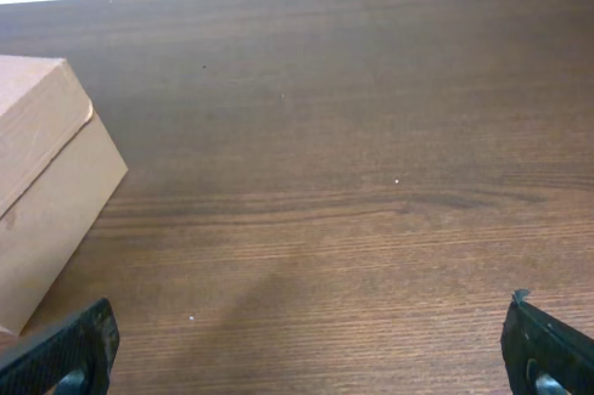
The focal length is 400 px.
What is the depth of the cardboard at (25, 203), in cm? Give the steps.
True size ≈ 15.5 cm
Edges: (25, 58), (25, 323)
Size in the image = 323 − 58 = 265 px
Distance from the camera = focal length × true size / size in the image = 400 × 15.5 / 265 = 23.4 cm
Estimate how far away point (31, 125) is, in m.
0.215
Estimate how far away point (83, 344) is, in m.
0.081
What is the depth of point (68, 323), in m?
0.078
